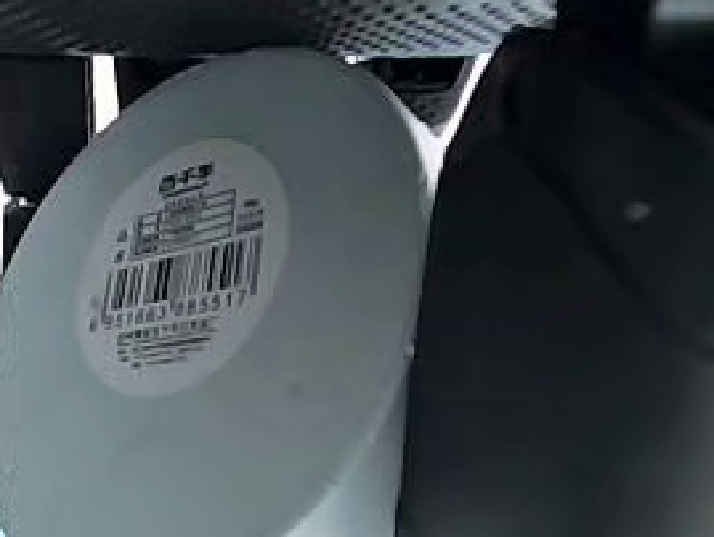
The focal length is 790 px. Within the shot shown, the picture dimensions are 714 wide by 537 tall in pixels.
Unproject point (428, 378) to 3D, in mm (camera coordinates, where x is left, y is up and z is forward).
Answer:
(-6, -9, 69)

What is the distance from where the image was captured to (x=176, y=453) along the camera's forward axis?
0.077 m

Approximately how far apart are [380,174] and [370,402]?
23 mm

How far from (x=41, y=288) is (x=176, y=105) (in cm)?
3.0

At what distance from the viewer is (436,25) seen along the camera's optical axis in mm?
93

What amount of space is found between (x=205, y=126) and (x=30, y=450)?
4.4 cm

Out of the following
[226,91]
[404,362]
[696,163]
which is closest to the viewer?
[696,163]

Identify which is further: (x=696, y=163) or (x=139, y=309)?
(x=139, y=309)

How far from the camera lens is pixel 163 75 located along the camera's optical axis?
0.112m

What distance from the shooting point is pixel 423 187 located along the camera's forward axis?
2.93 inches

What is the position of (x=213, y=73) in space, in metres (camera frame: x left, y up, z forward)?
(0.018, 0.024, 0.097)

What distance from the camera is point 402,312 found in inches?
2.79

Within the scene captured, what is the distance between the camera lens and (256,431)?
7.3cm

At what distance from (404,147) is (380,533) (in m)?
0.036

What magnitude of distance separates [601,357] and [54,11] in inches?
2.71

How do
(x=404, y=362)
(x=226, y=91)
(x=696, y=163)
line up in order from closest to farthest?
(x=696, y=163) → (x=404, y=362) → (x=226, y=91)

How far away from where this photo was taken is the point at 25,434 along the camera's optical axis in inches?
3.54

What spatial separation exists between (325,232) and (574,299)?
3.1 centimetres

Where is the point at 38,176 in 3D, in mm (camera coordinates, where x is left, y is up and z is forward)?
(53, 16, 127)

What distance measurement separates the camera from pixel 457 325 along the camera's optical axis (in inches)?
2.58

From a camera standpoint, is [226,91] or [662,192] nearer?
[662,192]

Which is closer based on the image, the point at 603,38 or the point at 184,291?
the point at 603,38

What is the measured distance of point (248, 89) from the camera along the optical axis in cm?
9.3
